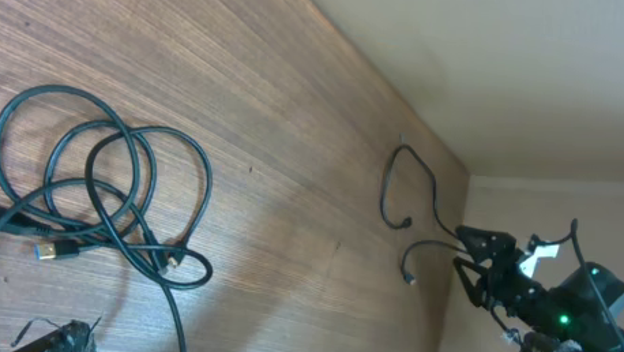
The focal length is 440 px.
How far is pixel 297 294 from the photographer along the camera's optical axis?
59.4cm

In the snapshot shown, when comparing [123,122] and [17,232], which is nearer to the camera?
[17,232]

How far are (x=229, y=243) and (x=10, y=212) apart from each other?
22.4cm

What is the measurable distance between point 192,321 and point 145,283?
0.075 meters

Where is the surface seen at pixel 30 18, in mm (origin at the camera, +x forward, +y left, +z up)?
(344, 218, 121)

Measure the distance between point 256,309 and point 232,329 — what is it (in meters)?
0.042

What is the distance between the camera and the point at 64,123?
364 millimetres

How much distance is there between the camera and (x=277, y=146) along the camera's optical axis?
21.87 inches

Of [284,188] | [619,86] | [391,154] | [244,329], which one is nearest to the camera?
[244,329]

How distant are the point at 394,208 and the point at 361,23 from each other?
0.323 m

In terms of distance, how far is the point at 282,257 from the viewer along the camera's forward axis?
0.568 meters

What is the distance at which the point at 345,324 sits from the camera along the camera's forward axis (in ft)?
2.236

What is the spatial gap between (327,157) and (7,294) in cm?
41.2

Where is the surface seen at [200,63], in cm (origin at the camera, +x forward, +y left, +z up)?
(46.5, 11.6, 11.7)

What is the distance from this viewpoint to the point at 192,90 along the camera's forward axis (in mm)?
458

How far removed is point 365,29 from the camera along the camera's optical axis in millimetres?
632

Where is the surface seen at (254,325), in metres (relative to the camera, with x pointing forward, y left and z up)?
(0.532, 0.071, -0.182)

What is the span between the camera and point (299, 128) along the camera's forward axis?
1.924ft

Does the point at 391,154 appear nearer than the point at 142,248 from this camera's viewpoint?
No

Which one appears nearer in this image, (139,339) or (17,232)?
(17,232)

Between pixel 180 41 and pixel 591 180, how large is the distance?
862 mm

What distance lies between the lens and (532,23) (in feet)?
1.766

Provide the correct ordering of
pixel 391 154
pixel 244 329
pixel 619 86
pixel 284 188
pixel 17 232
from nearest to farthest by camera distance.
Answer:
pixel 17 232 < pixel 244 329 < pixel 284 188 < pixel 619 86 < pixel 391 154
